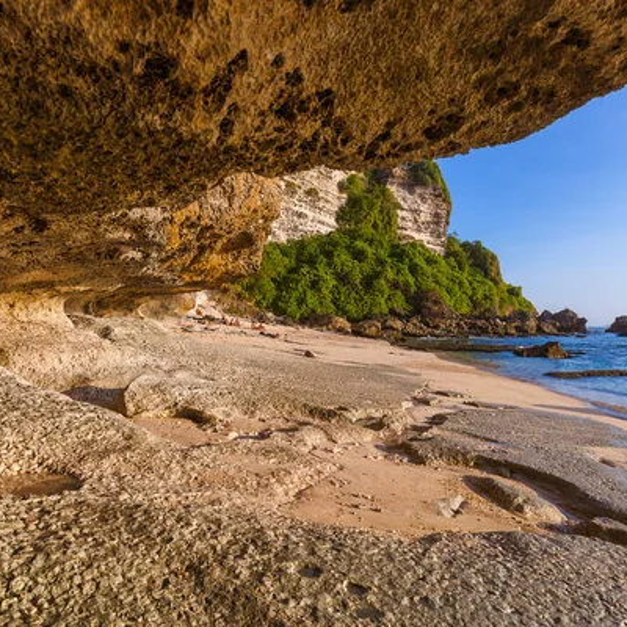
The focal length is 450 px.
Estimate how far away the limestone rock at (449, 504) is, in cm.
325.6
